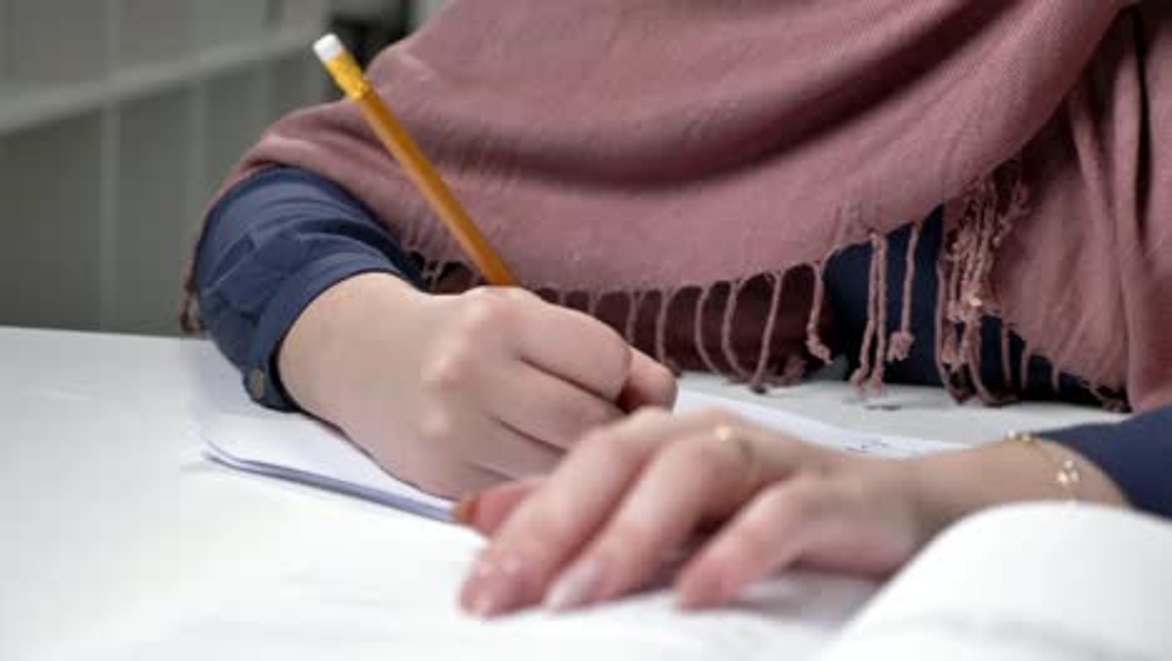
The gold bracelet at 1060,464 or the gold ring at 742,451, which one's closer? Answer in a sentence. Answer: From the camera's viewpoint, the closer of the gold ring at 742,451 and the gold bracelet at 1060,464 is the gold ring.
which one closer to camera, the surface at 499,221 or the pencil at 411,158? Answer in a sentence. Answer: Between the surface at 499,221 and the pencil at 411,158, the one that comes first in depth is the pencil at 411,158.
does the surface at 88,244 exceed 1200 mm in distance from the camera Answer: Yes.
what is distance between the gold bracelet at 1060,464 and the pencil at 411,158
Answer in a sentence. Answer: A straight line from the gold bracelet at 1060,464 to the pencil at 411,158 would be 283 mm long.
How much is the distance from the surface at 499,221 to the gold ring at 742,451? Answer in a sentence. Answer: The distance separating the surface at 499,221 and the gold ring at 742,451 is roughly 532 mm.
